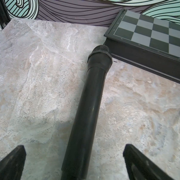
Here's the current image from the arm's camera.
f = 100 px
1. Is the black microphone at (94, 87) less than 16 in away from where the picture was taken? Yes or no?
yes
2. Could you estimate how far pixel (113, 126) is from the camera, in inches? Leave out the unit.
6.8
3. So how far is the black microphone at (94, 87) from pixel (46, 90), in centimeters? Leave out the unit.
9.5
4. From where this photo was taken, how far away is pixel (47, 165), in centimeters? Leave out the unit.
12.6
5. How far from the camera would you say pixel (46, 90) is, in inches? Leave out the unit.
7.4
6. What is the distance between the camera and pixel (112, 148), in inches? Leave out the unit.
6.1
